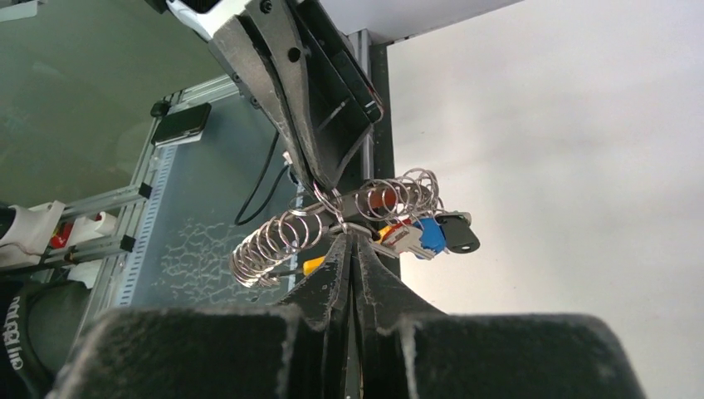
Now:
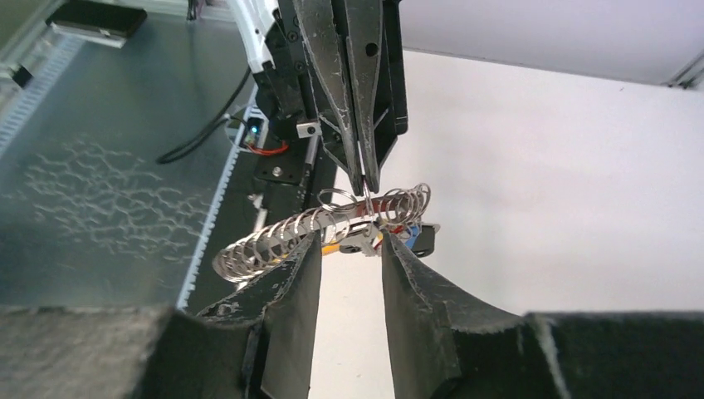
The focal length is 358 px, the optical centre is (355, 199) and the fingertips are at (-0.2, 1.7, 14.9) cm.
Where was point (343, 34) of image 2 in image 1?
[267, 54]
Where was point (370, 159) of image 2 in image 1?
[313, 158]
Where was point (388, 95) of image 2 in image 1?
[343, 88]
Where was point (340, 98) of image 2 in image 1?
[278, 112]
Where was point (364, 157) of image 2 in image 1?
[308, 158]
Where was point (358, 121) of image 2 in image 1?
[296, 127]
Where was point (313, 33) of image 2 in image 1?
[243, 66]
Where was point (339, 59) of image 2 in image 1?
[269, 78]
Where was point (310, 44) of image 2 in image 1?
[244, 77]
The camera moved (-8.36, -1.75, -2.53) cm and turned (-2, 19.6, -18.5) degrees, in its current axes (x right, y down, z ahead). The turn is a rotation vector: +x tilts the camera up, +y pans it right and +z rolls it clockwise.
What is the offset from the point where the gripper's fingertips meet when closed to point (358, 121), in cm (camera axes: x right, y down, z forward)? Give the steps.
Match in image 1: (296, 127)
Lens distortion: small
Corrected for the turn = (296, 127) rotated by (2, -19.6, 18.5) degrees = (191, 67)
Disparity in x = 191 − 358 = -167 px
Pixels from centre = 191 − 355 = -164 px
Depth = (focal length × move right − pixels from centre × move ahead) ÷ disparity = (358 × (-8.36) − (-164) × (-2.53)) ÷ (-167) = (-2992.88 − 414.92) ÷ (-167) = -3407.8 ÷ (-167) = 20.4 cm
Right of the camera = (x − centre x) × depth ÷ focal length = (358 − 355) × 20.4 ÷ 358 = 0.2 cm
Down from the camera = (y − centre y) × depth ÷ focal length = (121 − 199) × 20.4 ÷ 358 = -4.4 cm
Offset = (right, down, depth) − fingertips = (0.2, -4.4, 20.4) − (-0.2, 1.7, 14.9) = (0.4, -6.1, 5.5) cm
Would closing now pinch that exact spot? no
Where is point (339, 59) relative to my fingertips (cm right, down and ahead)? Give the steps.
Match in image 1: (269, 78)
Lens distortion: small
Corrected for the turn = (269, 78) rotated by (2, -19.6, 18.5) degrees = (177, 0)
Disparity in x = 177 − 339 = -162 px
Pixels from centre = 177 − 355 = -178 px
Depth = (focal length × move right − pixels from centre × move ahead) ÷ disparity = (358 × (-8.36) − (-178) × (-2.53)) ÷ (-162) = (-2992.88 − 450.34) ÷ (-162) = -3443.22 ÷ (-162) = 21.3 cm
Right of the camera = (x − centre x) × depth ÷ focal length = (339 − 355) × 21.3 ÷ 358 = -1.0 cm
Down from the camera = (y − centre y) × depth ÷ focal length = (59 − 199) × 21.3 ÷ 358 = -8.3 cm
Offset = (right, down, depth) − fingertips = (-1.0, -8.3, 21.3) − (-0.2, 1.7, 14.9) = (-0.8, -10.0, 6.4) cm
Would closing now pinch that exact spot? no
